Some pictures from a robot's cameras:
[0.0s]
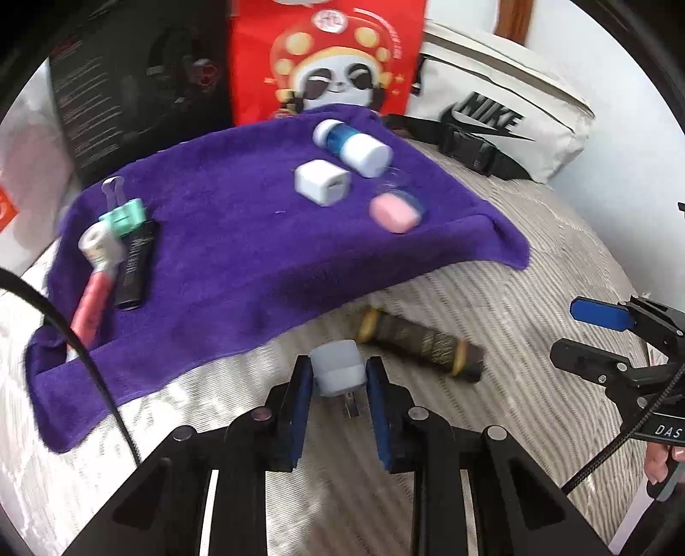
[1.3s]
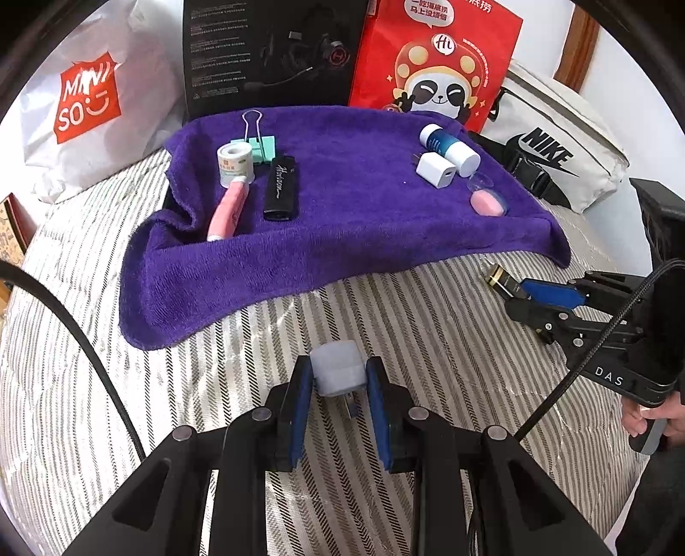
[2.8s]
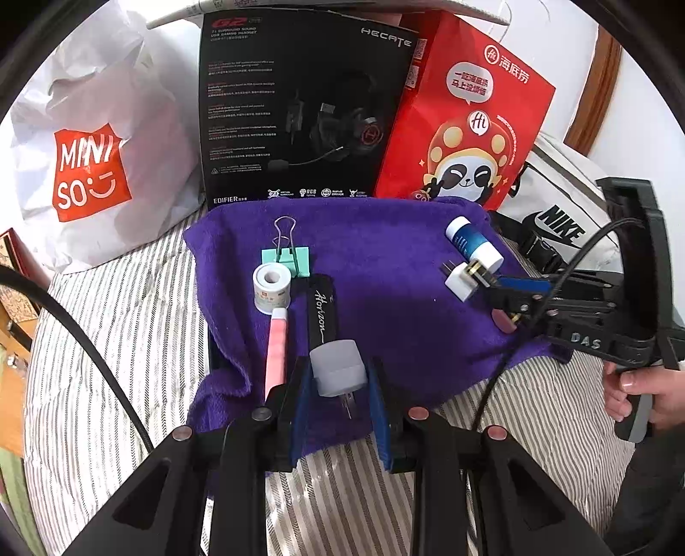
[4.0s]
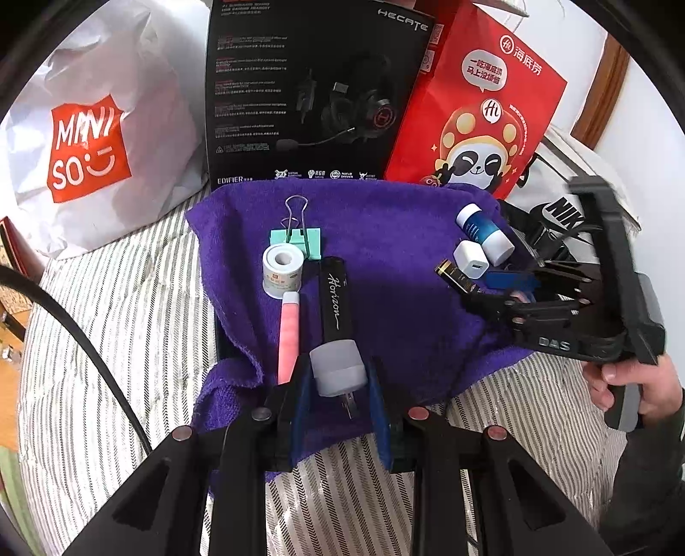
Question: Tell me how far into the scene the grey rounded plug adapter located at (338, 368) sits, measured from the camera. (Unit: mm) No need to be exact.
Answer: Roughly 109mm

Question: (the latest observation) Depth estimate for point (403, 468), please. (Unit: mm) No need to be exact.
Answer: Roughly 65mm

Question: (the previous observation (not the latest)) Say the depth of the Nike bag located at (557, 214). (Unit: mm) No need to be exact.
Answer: Roughly 309mm

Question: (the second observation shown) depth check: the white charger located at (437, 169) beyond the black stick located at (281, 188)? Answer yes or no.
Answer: Yes

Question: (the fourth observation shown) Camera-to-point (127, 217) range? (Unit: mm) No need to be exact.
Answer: Roughly 180mm

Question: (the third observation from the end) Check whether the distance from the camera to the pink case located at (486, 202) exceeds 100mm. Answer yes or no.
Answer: Yes

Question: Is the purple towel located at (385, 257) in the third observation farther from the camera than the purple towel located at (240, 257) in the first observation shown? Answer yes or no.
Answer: Yes

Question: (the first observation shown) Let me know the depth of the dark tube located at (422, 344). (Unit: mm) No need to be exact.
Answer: Roughly 133mm

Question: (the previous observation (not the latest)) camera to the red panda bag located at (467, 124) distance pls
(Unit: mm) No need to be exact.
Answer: Roughly 238mm

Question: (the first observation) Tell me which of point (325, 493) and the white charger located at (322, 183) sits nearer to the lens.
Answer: Point (325, 493)

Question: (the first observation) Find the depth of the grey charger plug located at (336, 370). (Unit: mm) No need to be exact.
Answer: Roughly 109mm

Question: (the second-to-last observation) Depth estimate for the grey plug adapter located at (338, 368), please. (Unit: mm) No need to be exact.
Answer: Roughly 109mm

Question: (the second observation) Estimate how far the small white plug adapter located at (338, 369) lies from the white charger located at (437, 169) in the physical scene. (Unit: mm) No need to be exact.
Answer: Roughly 207mm

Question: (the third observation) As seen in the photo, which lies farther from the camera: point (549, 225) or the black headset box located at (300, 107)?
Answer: Point (549, 225)

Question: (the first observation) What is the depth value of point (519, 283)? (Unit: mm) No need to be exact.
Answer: Roughly 178mm

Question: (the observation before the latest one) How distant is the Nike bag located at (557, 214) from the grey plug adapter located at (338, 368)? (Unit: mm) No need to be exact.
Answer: Roughly 448mm

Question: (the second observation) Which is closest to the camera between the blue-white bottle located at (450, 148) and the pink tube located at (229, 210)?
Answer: The pink tube

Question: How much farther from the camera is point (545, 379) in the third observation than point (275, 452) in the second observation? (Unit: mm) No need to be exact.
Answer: 144mm

